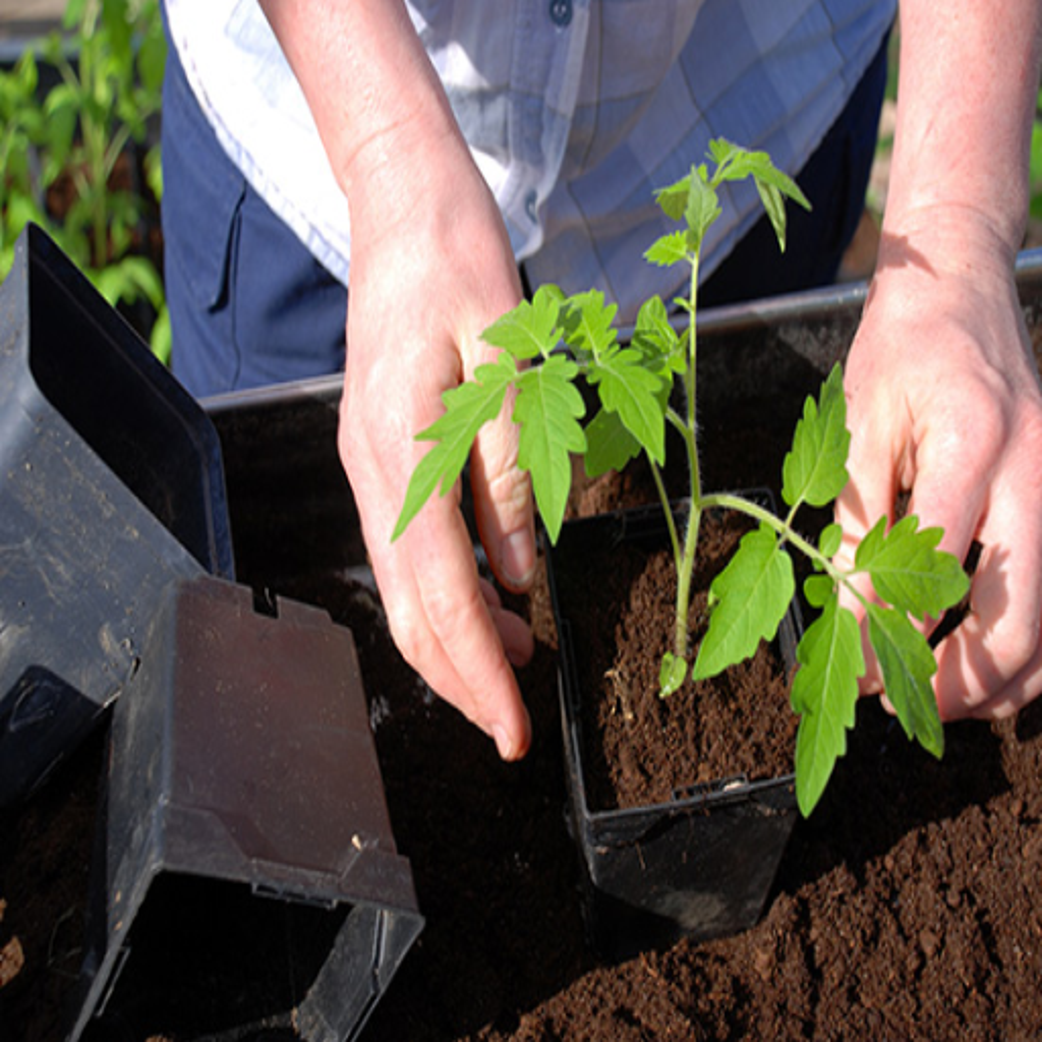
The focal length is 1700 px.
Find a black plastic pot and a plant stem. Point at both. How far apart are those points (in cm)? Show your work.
Black plastic pot: at (678, 835), depth ≈ 58.3 cm
Plant stem: at (695, 481), depth ≈ 57.6 cm
Difference in the image plane ≈ 12.2 cm
Depth difference = 58.3 - 57.6 = 0.7 cm
Distance = √(difference in the image plane² + depth difference²) = √(12.2² + 0.7²) = 12.2 cm
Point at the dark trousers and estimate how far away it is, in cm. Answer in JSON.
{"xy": [304, 306], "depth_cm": 77.1}
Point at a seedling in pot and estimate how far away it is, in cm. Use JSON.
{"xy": [760, 550], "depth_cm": 53.6}
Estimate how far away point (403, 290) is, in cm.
57.1
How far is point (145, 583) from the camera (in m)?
0.619
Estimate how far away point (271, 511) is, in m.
0.743
